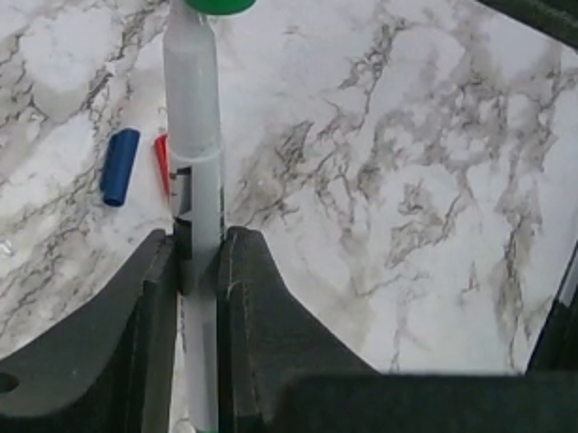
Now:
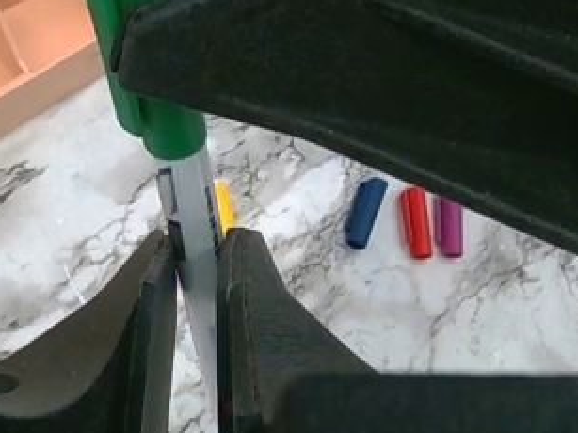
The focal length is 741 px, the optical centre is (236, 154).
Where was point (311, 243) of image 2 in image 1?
[65, 208]
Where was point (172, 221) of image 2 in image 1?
moved
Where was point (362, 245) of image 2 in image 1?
[120, 202]
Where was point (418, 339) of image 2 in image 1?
hidden
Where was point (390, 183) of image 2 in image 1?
[143, 132]
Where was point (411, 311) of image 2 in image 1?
hidden
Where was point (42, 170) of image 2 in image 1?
out of view
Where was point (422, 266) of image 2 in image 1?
hidden
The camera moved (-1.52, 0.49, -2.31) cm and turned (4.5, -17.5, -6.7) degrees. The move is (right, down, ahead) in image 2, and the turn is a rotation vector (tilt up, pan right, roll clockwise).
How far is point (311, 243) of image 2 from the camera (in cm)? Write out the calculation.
Match in image 1: (65, 208)
Lens distortion: small
Without the rotation = (65, 208) rotated by (-4.5, 17.5, 6.7) degrees = (285, 258)
Parallax in x = 285 − 311 = -26 px
Pixels from centre = 285 − 236 = 49 px
Depth = (focal length × move right − pixels from centre × move ahead) ÷ parallax = (741 × (-1.52) − 49 × (-2.31)) ÷ (-26) = (-1126.32 − (-113.19)) ÷ (-26) = -1013.13 ÷ (-26) = 39.0 cm
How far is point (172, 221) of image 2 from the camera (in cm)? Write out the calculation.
Match in image 1: it moved, so can't triangulate
Depth by eye ≈ 12.9 cm
